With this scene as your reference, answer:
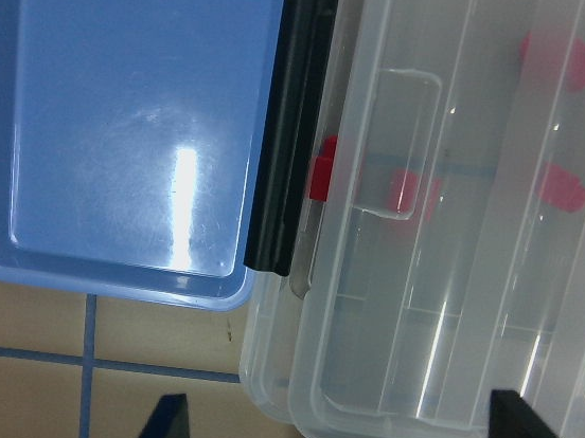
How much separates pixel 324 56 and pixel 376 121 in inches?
7.57

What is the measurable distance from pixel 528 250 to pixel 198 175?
32.4 centimetres

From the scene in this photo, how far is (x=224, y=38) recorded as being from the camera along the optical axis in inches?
17.33

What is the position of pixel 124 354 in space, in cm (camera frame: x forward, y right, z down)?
(49.7, -17.0, 13.8)

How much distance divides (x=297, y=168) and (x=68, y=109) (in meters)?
0.279

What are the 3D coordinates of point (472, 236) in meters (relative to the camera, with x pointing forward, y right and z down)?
(0.469, 0.173, 0.017)

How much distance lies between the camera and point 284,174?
0.278m

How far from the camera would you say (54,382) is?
503 mm

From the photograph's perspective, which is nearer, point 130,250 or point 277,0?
point 277,0

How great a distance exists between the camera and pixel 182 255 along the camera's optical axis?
18.76 inches

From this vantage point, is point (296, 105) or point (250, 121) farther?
point (250, 121)

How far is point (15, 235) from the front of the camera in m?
0.470

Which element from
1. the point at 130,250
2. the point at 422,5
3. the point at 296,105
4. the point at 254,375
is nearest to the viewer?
the point at 296,105

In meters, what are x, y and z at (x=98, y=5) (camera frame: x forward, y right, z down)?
(0.434, -0.171, -0.188)

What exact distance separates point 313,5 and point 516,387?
429mm

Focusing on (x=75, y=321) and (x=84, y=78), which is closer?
(x=84, y=78)

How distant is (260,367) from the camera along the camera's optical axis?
313 millimetres

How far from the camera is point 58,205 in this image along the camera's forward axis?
466 mm

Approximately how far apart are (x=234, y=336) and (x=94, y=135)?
23.5 cm

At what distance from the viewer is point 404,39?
0.436m

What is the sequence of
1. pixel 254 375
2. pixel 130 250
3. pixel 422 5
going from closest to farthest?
1. pixel 254 375
2. pixel 422 5
3. pixel 130 250

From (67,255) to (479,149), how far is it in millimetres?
403

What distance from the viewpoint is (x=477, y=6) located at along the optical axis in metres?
0.430
